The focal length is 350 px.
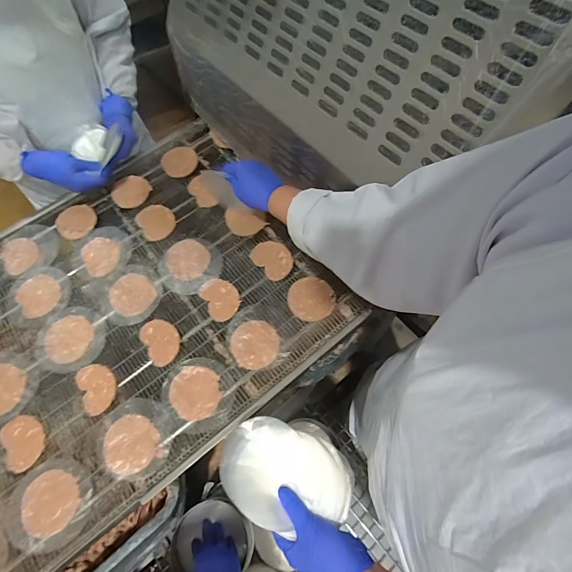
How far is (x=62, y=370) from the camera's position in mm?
615

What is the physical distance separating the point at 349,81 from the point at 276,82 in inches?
5.17

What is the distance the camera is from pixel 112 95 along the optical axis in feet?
2.54

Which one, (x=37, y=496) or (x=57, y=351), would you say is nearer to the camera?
(x=37, y=496)

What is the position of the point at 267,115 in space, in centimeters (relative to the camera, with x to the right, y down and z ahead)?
(-3.1, -28.4, 58.1)

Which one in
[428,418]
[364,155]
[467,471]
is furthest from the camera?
[364,155]

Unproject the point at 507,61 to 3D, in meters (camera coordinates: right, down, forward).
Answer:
(0.222, -0.225, 0.351)

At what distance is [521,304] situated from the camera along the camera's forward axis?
0.20 metres

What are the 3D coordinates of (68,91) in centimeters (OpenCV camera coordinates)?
(-44.0, -39.4, 70.8)

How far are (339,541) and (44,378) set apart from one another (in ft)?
1.77

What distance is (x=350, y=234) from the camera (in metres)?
0.45

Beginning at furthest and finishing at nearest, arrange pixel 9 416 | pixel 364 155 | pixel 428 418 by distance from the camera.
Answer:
pixel 9 416
pixel 364 155
pixel 428 418

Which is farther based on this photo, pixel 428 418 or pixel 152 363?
pixel 152 363

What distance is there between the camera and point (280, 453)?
18.98 inches

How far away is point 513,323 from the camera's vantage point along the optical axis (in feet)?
0.66

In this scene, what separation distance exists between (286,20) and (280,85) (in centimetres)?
8.1

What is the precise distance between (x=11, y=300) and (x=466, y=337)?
0.79 meters

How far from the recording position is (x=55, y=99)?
70.3 cm

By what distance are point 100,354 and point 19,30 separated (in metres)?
0.57

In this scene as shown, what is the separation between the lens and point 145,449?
557 millimetres

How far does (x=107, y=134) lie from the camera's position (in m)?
0.74

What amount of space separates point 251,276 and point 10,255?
49.6 cm
